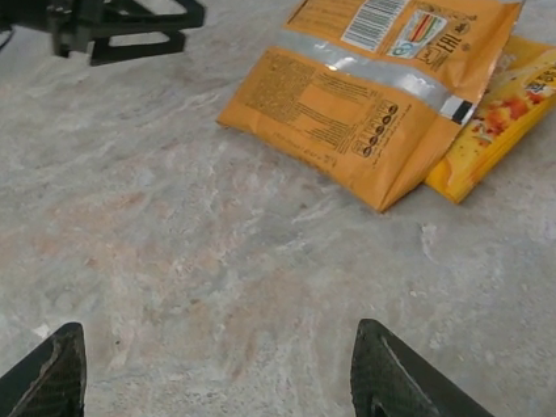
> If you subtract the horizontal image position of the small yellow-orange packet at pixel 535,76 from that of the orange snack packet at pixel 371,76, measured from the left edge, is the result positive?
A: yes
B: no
B
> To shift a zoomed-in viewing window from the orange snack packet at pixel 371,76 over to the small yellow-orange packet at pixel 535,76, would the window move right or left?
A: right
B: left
A
